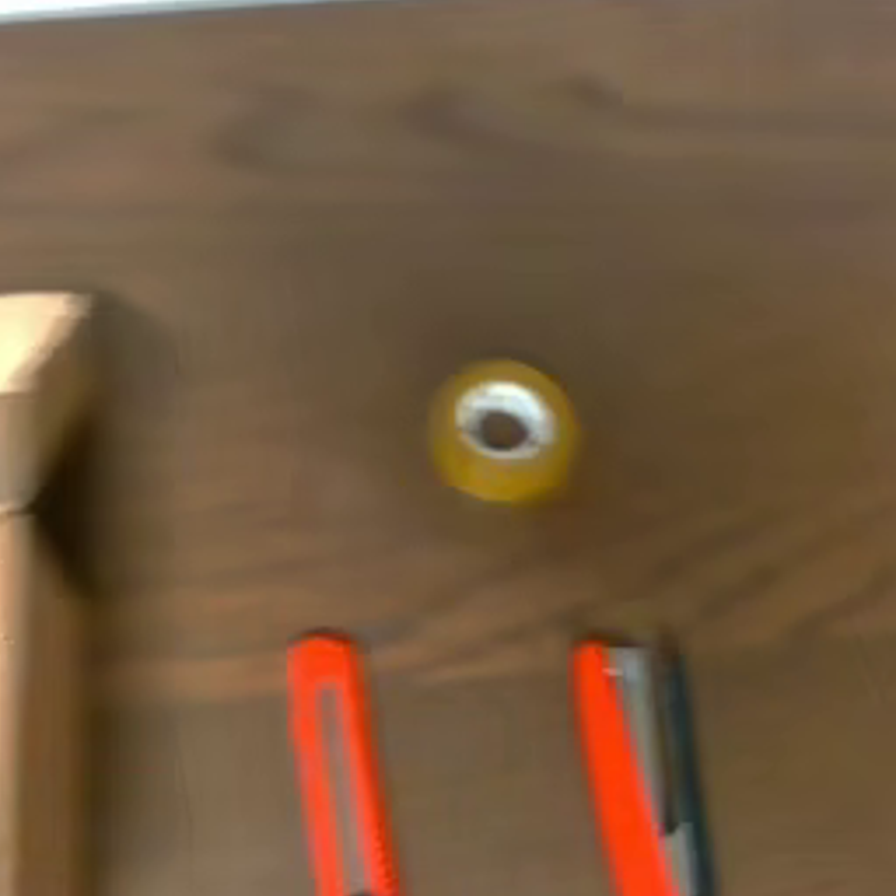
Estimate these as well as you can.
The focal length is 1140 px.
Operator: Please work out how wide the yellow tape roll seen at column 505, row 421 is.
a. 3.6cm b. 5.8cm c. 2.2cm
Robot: b. 5.8cm
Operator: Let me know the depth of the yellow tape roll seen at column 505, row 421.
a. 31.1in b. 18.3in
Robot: b. 18.3in
